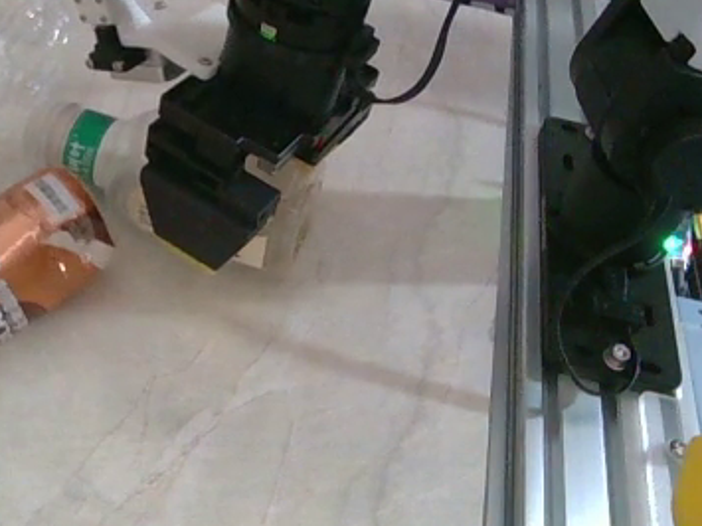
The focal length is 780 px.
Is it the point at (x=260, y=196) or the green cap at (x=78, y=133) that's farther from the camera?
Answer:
The green cap at (x=78, y=133)
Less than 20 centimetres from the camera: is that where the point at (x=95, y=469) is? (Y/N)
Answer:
N
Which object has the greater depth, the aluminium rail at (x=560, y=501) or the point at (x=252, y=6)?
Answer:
The aluminium rail at (x=560, y=501)
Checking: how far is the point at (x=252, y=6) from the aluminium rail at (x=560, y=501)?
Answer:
Around 25.8 centimetres
